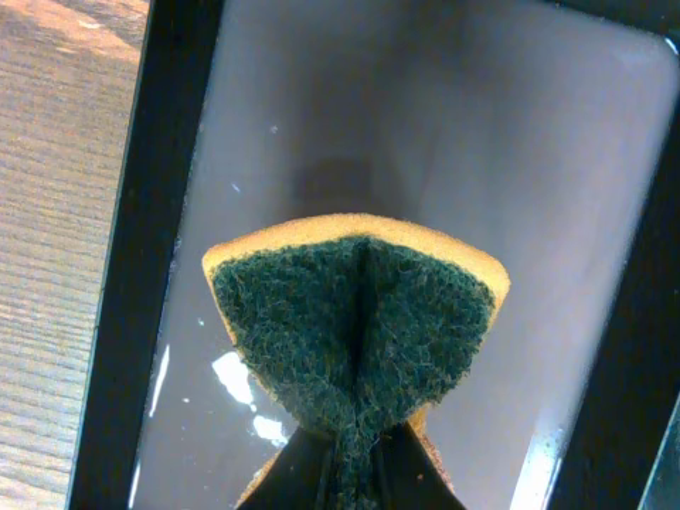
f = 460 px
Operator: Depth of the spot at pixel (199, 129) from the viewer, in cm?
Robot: 17.0 centimeters
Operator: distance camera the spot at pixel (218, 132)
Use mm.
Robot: 170 millimeters
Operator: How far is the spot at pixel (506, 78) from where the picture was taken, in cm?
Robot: 17.0 centimeters
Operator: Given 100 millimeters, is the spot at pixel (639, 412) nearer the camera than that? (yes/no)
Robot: no
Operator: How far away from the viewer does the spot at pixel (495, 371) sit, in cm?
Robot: 18.6 centimeters
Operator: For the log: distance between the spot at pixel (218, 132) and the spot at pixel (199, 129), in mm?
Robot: 7 millimeters
